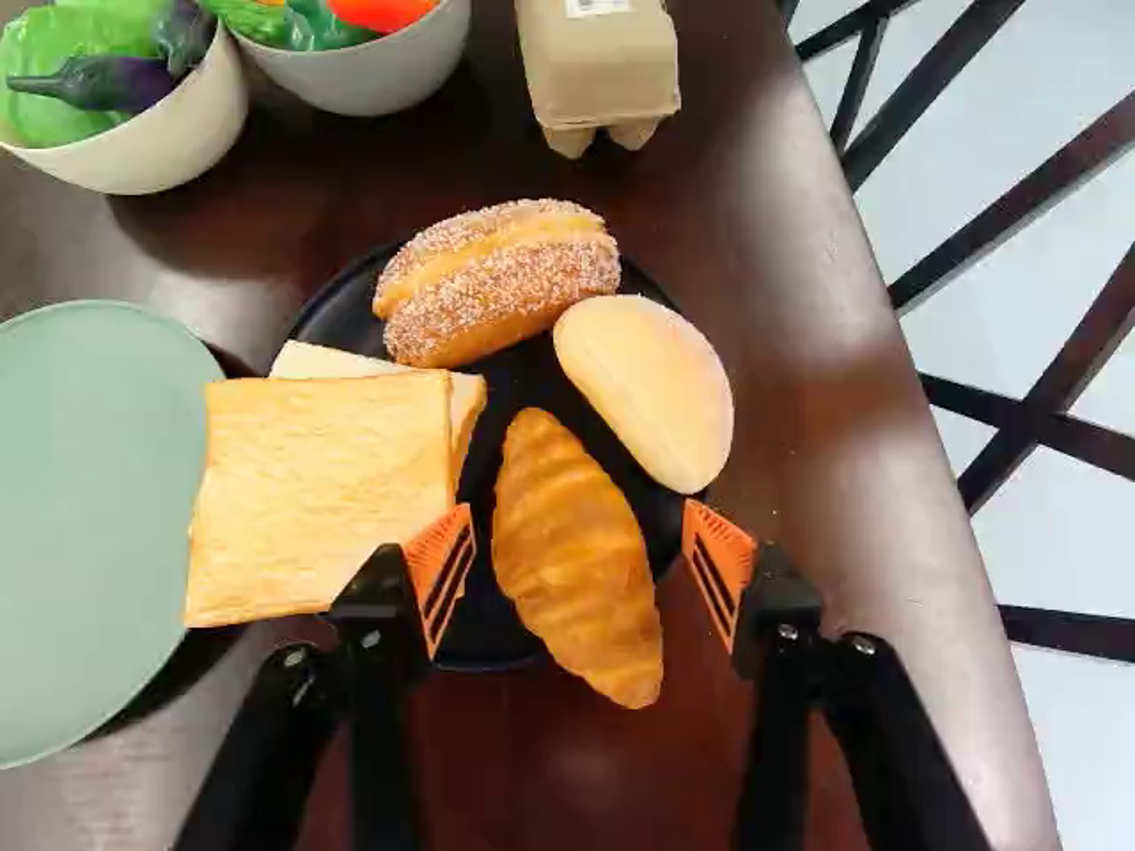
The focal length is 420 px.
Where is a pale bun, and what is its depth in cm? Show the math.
Location: (649, 389)
Opposite edges: (589, 299), (725, 465)
Apparent span = √((725 - 589)² + (465 - 299)²) = 215 px
Physical span ≈ 10.5 cm
Depth = focal length · physical span / apparent span = 420 · 10.5 / 215 = 20.5 cm
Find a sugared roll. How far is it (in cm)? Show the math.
Location: (499, 279)
Opposite edges: (385, 323), (606, 226)
Apparent span = √((606 - 385)² + (323 - 226)²) = 241 px
Physical span ≈ 12.8 cm
Depth = focal length · physical span / apparent span = 420 · 12.8 / 241 = 22.3 cm
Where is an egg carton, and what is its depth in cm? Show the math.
Location: (600, 73)
Opposite edges: (527, 81), (677, 70)
Apparent span = √((677 - 527)² + (81 - 70)²) = 150 px
Physical span ≈ 9.4 cm
Depth = focal length · physical span / apparent span = 420 · 9.4 / 150 = 26.3 cm
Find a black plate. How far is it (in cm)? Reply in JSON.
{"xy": [502, 649], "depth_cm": 20.5}
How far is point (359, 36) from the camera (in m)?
0.250
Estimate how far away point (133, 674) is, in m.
0.200
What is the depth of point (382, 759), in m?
0.089
